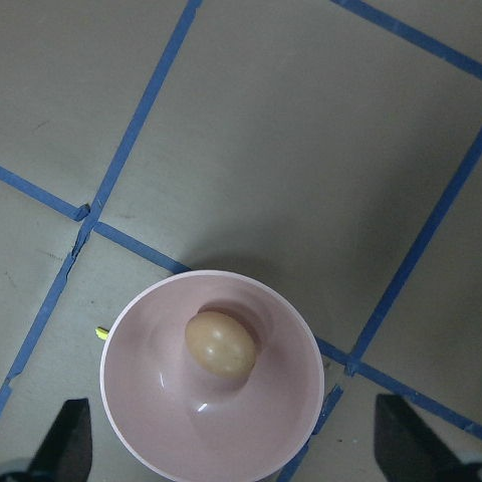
Query: Along the approach direction, how far is the egg past the fingertips?
Result: 17.4cm
Query: aim check on the egg, tolerance 1.9cm
(Y/N)
Result: N
Query: How close are the fingertips to the pink bowl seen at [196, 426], distance-wise?
Result: 21.9cm
